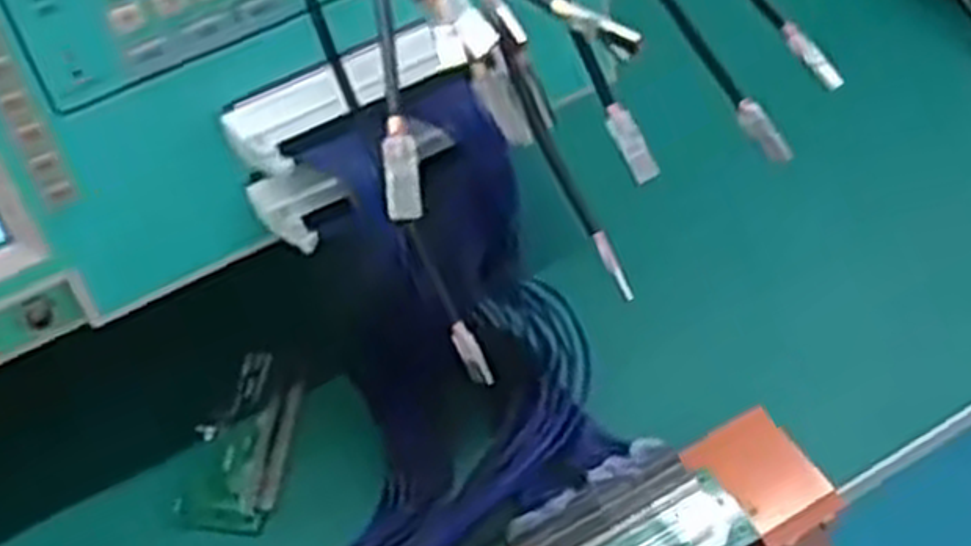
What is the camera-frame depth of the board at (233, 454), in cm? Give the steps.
Edges: (271, 351), (219, 534)
True size across the view ≈ 8.2 cm
Apparent size = √((271 − 219)² + (534 − 351)²) = 190 px
Focal length ≈ 1180 px
Depth = focal length × true size ÷ apparent size = 1180 × 8.2 ÷ 190 = 50.9 cm
